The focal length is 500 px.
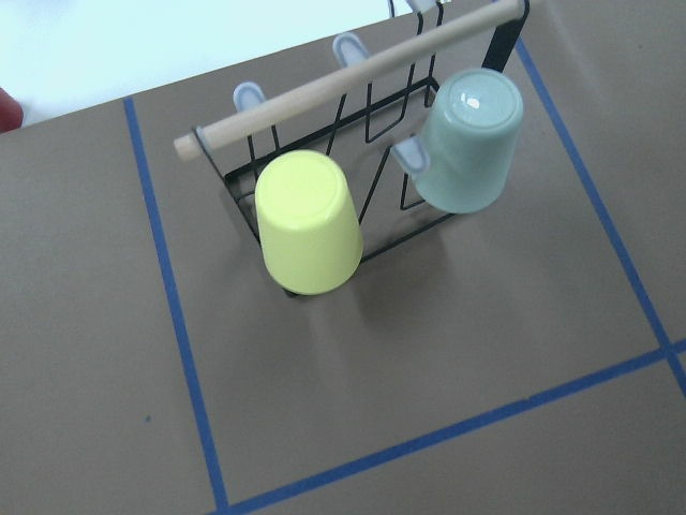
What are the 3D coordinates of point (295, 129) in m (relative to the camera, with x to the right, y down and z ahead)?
(-0.048, -0.131, 0.499)

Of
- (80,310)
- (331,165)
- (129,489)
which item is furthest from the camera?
(80,310)

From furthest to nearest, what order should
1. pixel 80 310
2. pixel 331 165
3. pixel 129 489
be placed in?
pixel 80 310 > pixel 129 489 > pixel 331 165

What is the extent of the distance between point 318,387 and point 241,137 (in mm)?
230

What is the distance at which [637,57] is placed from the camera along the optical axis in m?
0.51

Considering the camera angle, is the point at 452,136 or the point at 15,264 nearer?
the point at 452,136

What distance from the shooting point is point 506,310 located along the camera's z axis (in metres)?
0.45

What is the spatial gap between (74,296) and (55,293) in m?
0.02

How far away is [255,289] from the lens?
17.97 inches

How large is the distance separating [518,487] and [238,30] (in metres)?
0.61

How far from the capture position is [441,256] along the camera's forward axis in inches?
18.21

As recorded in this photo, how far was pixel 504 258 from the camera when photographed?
0.46 metres

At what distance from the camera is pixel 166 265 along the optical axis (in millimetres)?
463

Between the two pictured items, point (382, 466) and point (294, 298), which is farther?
point (294, 298)

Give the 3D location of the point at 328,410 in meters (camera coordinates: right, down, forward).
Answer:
(-0.012, 0.130, 0.429)

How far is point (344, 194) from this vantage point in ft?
1.00

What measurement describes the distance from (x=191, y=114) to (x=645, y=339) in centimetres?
48.0

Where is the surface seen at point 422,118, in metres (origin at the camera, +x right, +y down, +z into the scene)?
(0.080, -0.142, 0.499)

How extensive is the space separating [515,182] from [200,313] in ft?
1.05

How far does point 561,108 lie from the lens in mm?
500

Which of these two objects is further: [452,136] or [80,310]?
[80,310]

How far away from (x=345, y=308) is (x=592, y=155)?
285mm

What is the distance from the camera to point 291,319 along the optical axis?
450mm
